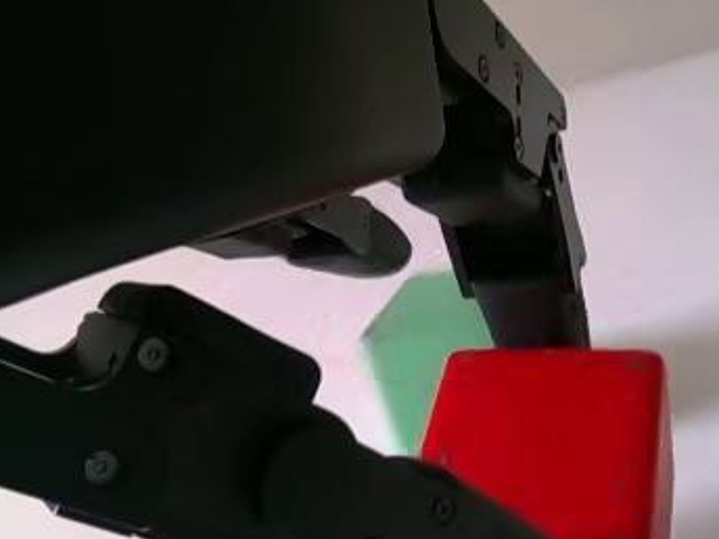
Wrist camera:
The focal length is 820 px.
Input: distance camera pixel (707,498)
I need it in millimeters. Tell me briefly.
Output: Pixel (707,498) has a depth from the camera of 208 mm.
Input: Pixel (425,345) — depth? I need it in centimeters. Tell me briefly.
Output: From the viewpoint of this photo, pixel (425,345) is 23 cm away.
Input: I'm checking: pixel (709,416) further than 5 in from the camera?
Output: Yes
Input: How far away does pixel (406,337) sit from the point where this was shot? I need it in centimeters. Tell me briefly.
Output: From where the picture was taken, pixel (406,337) is about 23 cm away.
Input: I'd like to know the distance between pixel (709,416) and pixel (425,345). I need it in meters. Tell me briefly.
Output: The segment joining pixel (709,416) and pixel (425,345) has a length of 0.09 m.
